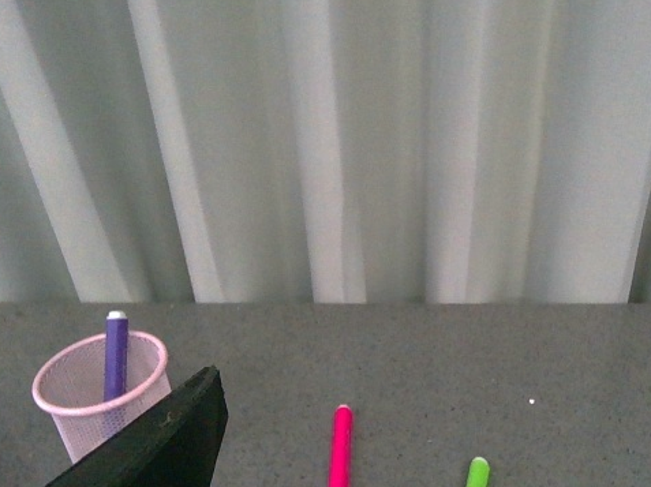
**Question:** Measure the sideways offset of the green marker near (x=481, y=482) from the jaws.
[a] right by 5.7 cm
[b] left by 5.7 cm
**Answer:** a

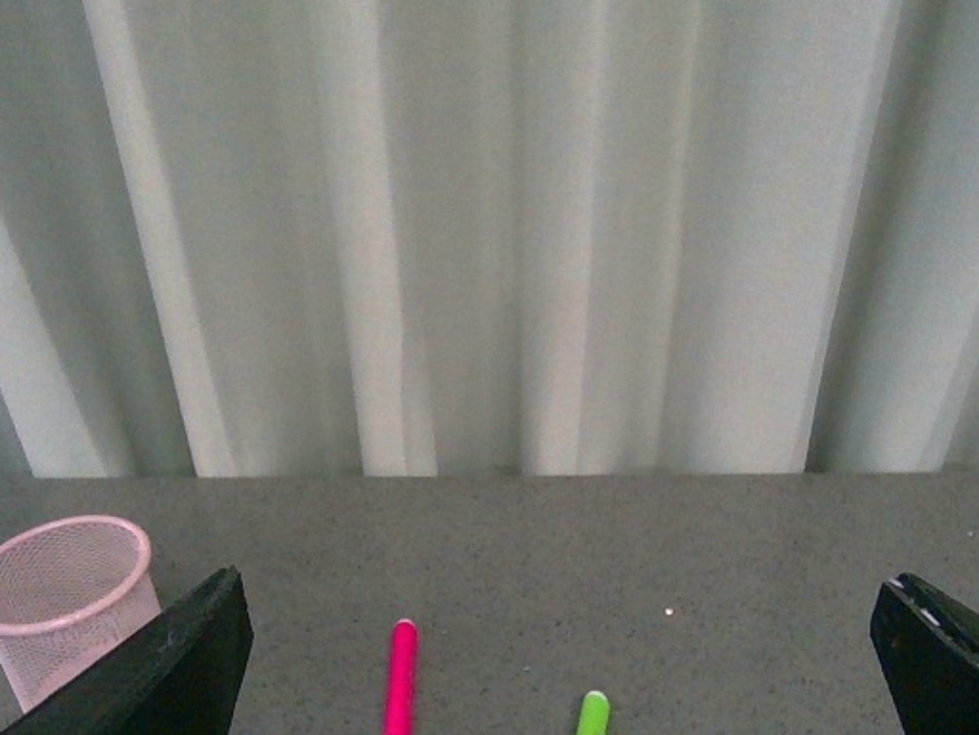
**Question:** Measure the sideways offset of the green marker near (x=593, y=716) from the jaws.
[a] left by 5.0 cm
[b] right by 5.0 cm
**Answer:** b

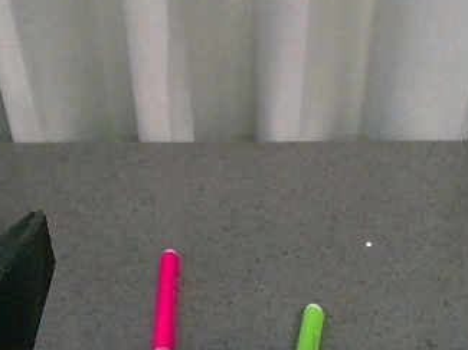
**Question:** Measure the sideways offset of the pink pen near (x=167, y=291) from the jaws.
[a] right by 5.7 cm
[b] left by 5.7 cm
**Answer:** b

